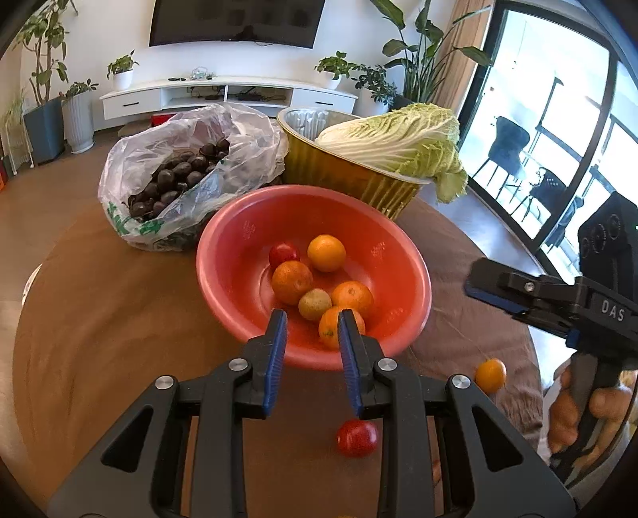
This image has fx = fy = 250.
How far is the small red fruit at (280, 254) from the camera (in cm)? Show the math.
Actual span ≈ 2.8 cm
Opposite edges: (268, 259), (296, 248)
Span in pixels = √((296 − 268)² + (259 − 248)²) = 30 px
Distance from the camera = focal length × actual span / span in pixels = 250 × 2.8 / 30 = 23.3 cm
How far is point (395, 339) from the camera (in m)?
0.15
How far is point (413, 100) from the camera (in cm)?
171.5
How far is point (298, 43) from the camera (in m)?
1.43
